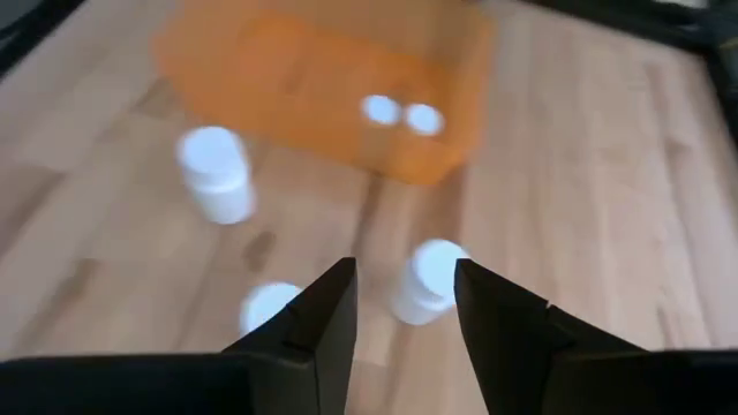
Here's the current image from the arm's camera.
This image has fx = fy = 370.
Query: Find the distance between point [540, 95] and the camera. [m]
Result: It's 0.423 metres away.
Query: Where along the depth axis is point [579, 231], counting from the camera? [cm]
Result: It's 33.9 centimetres away.
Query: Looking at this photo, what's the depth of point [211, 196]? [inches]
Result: Looks like 9.6 inches.
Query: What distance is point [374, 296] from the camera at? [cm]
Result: It's about 27.6 centimetres away.
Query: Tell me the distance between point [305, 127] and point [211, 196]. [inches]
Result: Around 3.7 inches, point to point.
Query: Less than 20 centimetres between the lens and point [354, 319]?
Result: yep
